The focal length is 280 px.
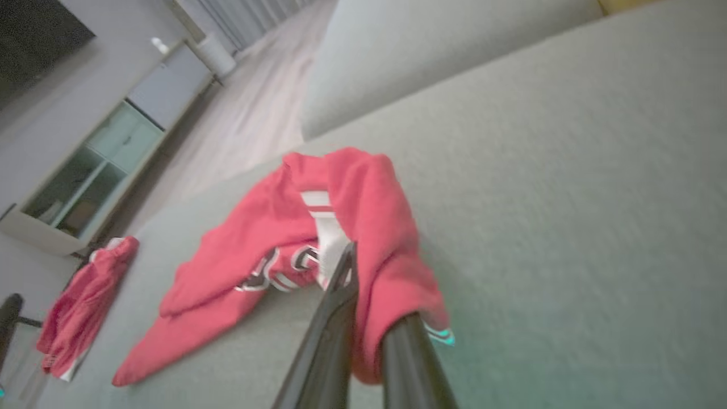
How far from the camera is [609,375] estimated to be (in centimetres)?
13.4

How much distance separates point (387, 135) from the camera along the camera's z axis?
32.5cm

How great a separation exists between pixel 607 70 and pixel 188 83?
292.2 cm

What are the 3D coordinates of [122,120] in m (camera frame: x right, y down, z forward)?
(-1.634, -0.727, 1.840)

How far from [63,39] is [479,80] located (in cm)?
293.2

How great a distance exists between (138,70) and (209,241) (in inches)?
115.51

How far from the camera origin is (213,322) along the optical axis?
26.6 cm

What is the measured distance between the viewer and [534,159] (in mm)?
213

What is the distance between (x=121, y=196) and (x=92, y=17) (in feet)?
5.09

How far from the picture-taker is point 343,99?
0.53 meters

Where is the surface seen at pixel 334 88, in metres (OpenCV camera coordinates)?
(-0.058, -0.272, 0.547)

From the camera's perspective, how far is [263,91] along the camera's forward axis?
77.27 inches

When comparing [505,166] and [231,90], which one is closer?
[505,166]

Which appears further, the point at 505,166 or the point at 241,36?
the point at 241,36

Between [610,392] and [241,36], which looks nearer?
[610,392]

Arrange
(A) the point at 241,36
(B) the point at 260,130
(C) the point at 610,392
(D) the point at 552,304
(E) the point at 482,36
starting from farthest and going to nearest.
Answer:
1. (A) the point at 241,36
2. (B) the point at 260,130
3. (E) the point at 482,36
4. (D) the point at 552,304
5. (C) the point at 610,392

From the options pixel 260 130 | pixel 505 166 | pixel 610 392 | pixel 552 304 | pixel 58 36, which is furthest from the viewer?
pixel 58 36

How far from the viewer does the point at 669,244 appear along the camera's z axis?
0.15m

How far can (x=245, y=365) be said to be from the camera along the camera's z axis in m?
0.24

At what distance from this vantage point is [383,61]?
1.651 ft

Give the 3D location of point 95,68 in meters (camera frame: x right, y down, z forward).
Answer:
(-2.031, -1.203, 2.010)

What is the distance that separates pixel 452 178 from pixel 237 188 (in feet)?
1.13

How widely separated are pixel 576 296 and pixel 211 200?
49.4 centimetres
